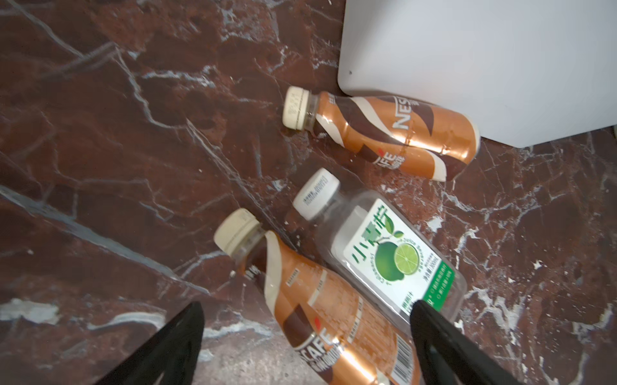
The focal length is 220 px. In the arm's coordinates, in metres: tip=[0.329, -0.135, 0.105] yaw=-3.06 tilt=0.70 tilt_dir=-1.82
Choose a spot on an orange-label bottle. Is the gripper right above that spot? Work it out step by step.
Orange-label bottle: pixel (341, 336)
Spot straight below the gripper: (285, 289)
Error right in the picture ~ 0.033 m
Error up in the picture ~ -0.025 m
Picture right, in the arm's axes = (cos(yaw), sin(yaw)) = (cos(-3.06), sin(-3.06)) = (-0.997, -0.082)
Picture up, in the arm's axes = (-sin(yaw), cos(yaw)) = (0.082, -0.997)
Move = error right * picture right + error up * picture up = 0.033 * (-0.997, -0.082) + (-0.025) * (0.082, -0.997) = (-0.035, 0.022) m
Target = tip + move = (0.329, -0.135) + (-0.035, 0.022) = (0.294, -0.113) m
Length of the move = sqrt((-0.035)**2 + 0.022**2) = 0.041 m
Lined up (within 0.02 m)? 0.041 >= 0.02, so no
